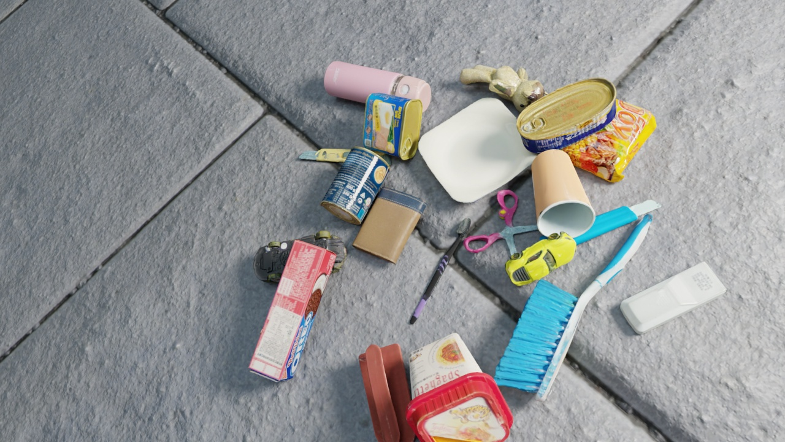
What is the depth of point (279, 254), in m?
0.91
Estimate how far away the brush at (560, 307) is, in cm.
76.9
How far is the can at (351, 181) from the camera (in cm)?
93.8
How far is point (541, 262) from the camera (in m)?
0.78
